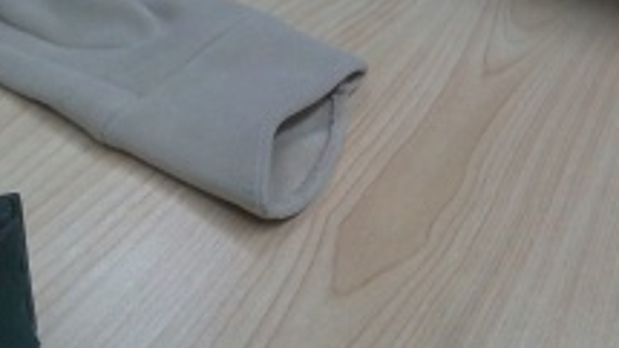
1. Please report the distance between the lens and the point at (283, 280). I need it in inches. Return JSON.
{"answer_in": 6.2}
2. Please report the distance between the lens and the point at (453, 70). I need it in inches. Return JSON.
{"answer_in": 9.7}
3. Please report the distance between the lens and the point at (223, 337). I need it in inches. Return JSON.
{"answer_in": 5.6}
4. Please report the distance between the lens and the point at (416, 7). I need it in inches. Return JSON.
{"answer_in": 11.0}
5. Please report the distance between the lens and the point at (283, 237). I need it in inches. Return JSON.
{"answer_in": 6.6}
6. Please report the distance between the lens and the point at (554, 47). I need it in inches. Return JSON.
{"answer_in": 10.7}
